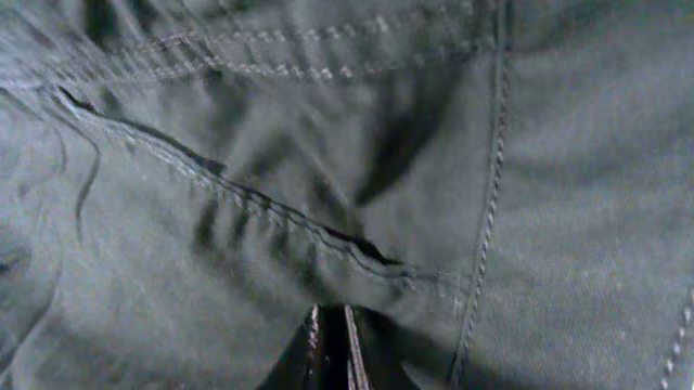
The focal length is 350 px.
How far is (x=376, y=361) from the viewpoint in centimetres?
6.3
